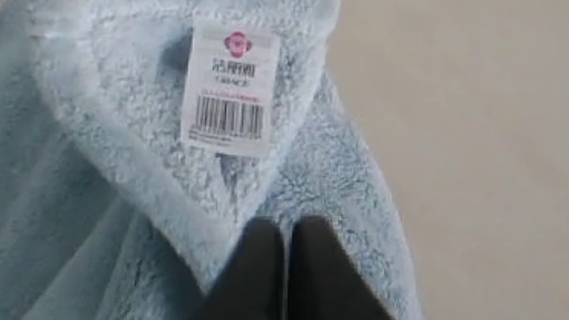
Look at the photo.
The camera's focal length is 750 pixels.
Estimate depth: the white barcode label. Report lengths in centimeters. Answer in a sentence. Looking through the camera, the white barcode label is about 25.1 centimeters away.
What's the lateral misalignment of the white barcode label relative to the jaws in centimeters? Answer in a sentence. The left-right offset of the white barcode label with respect to the end effector is 2.0 centimeters to the left.
